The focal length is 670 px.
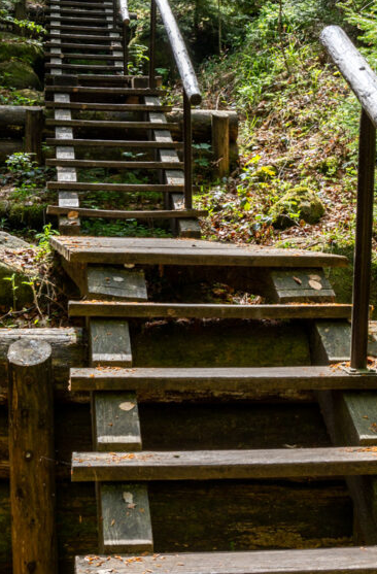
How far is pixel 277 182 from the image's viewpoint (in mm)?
6018

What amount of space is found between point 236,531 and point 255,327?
872 millimetres

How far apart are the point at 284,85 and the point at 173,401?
6.11 meters

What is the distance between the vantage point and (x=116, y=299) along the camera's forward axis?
2.95 metres

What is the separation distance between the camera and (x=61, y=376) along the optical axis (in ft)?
9.59

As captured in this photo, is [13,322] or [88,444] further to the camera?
[13,322]

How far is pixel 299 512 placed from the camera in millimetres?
2851

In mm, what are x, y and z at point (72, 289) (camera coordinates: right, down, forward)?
(-732, 9, 4260)

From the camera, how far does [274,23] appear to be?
30.4 feet

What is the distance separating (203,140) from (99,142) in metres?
1.71

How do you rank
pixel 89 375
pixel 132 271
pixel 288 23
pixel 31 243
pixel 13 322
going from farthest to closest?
pixel 288 23
pixel 31 243
pixel 13 322
pixel 132 271
pixel 89 375

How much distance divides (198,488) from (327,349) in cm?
79

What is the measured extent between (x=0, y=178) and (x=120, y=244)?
354 centimetres

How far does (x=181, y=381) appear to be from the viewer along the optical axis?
257 cm

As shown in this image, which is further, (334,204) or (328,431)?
(334,204)

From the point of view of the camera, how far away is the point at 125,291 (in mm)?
2992

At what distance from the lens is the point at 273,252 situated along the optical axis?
327 centimetres

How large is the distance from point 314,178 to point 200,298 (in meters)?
2.80

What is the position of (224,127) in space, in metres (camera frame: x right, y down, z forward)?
(0.34, -1.54, 6.38)

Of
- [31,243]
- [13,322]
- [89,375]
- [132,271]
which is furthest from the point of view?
[31,243]

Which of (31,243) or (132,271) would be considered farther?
(31,243)

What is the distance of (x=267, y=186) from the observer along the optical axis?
5950mm

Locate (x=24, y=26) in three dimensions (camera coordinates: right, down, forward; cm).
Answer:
(-233, -370, 937)
